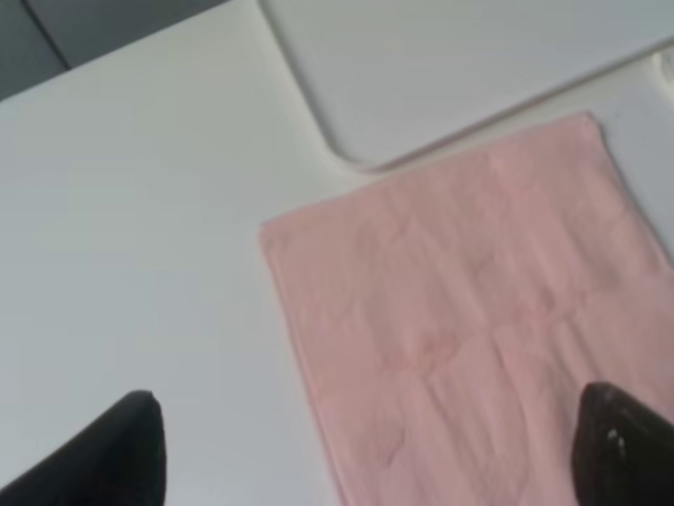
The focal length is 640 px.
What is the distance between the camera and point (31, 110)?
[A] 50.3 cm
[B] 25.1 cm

A

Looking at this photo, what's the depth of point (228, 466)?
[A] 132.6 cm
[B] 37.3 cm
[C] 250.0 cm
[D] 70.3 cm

B

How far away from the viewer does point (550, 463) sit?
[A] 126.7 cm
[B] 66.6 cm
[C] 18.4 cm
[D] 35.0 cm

D

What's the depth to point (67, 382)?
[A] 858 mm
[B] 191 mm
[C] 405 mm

C

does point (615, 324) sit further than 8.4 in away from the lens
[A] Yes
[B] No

A

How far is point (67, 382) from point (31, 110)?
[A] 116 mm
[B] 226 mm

B

